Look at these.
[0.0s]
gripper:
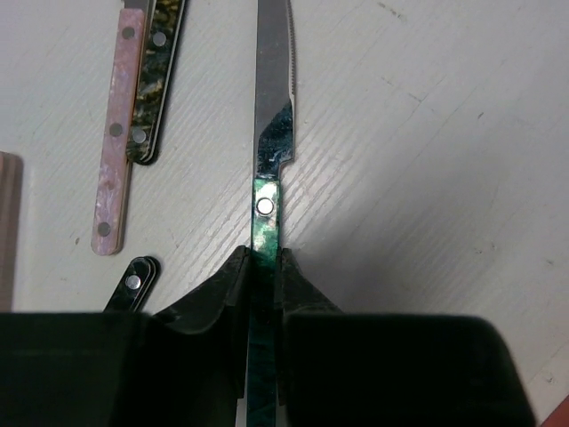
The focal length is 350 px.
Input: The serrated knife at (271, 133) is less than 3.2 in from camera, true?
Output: No
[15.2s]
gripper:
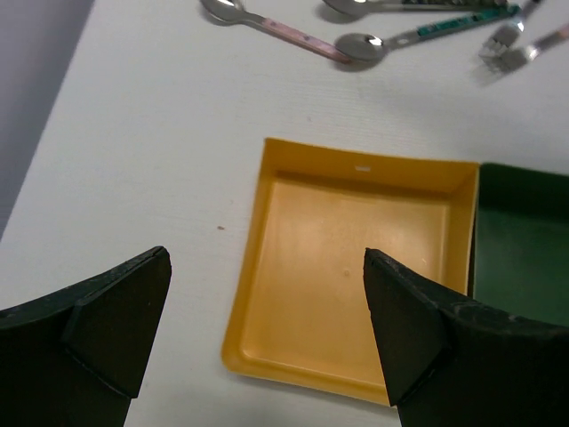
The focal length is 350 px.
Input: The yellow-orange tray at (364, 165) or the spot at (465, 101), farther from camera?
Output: The spot at (465, 101)
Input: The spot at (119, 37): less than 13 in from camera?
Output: No
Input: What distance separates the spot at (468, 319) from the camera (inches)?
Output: ~2.9 in
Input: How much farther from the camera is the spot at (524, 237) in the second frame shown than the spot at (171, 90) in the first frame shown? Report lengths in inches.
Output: 6.3 in
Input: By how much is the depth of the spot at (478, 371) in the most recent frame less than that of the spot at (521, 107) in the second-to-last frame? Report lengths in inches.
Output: 3.3 in
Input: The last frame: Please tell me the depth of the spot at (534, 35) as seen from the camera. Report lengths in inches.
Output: ~14.9 in
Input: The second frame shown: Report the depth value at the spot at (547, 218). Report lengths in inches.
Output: ~12.8 in
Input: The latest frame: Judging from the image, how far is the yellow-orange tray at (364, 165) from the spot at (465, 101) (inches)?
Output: ~5.9 in
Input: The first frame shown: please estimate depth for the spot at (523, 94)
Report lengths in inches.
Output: ~5.8 in
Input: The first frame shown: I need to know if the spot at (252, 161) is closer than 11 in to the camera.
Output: Yes
